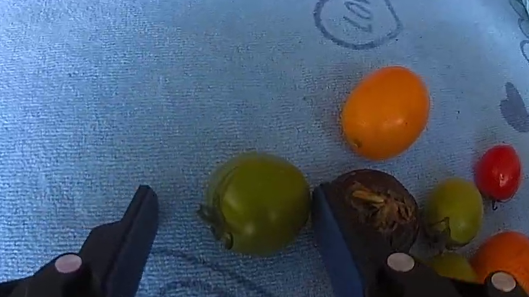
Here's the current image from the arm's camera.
(1) I want to know how far the green tomato located at (259, 203) is from the camera.
A: 15.4 cm B: 10.8 cm
Solution: B
(2) What's the depth of the dark brown fruit located at (380, 206) in this frame?
A: 6.6 cm B: 11.6 cm C: 20.2 cm
Solution: B
(3) In the real world, how wide is the green tomato located at (259, 203)?
A: 6.9 cm B: 3.6 cm
Solution: B
(4) From the camera, how far is the orange located at (510, 259)?
A: 10.2 cm B: 16.5 cm
Solution: A
(5) How far back from the lens is the red tomato located at (499, 173)?
A: 29.7 cm B: 13.6 cm C: 65.1 cm
Solution: B
(6) Now determine: the small green fruit located at (454, 212) or the blue towel located at (61, 76), which is farther from the camera?
A: the small green fruit B: the blue towel
Solution: B
